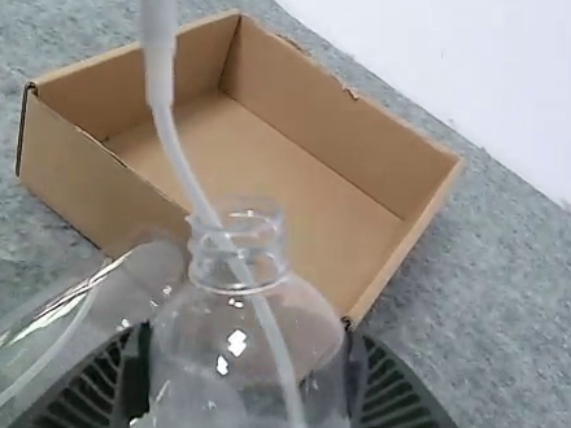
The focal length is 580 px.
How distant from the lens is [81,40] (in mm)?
344

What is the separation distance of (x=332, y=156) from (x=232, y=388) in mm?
247

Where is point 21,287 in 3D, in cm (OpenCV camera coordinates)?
(-10.0, 2.8, 21.6)

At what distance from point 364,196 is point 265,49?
0.10 meters

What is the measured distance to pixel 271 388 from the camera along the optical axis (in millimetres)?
114

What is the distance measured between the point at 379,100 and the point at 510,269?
16.2 cm

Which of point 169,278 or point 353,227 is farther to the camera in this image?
point 353,227

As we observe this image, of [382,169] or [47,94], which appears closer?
[47,94]

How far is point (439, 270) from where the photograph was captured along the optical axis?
1.075ft

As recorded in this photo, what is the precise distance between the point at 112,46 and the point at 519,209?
11.35 inches

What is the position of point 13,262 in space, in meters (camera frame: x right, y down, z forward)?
(-0.106, 0.019, 0.222)

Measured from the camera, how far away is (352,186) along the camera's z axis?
1.147 feet

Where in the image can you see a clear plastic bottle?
[235,308]

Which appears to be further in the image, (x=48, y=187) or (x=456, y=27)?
(x=456, y=27)

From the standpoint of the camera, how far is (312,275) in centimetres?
28.5

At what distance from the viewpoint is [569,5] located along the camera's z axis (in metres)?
0.39

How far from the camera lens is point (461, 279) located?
0.33m

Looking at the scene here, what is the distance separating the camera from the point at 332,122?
339 millimetres
